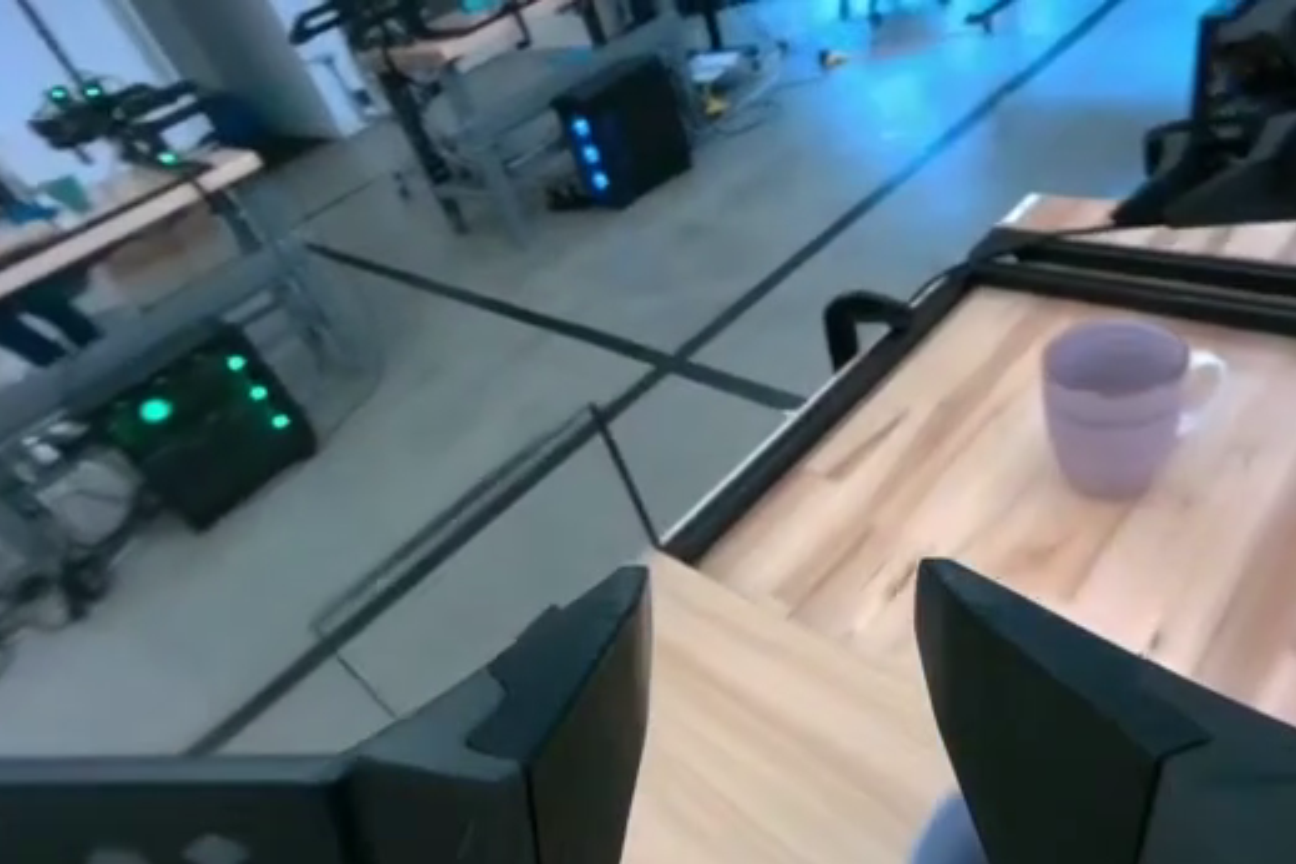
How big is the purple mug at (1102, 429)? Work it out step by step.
Physical size ≈ 12.2 cm
Endpoints: (1074, 487), (1155, 324)
Size in pixels = sqrt((1155 - 1074)^2 + (487 - 324)^2) = 182 px
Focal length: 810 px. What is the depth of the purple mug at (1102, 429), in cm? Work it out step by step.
Depth = focal length * physical size / size in pixels = 810 * 12.2 / 182 = 54.3 cm
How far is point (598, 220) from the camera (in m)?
3.544
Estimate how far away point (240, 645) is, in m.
2.035
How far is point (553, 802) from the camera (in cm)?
6.3
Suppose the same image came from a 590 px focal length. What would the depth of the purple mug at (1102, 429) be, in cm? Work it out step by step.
Depth = focal length * physical size / size in pixels = 590 * 12.2 / 182 = 39.5 cm
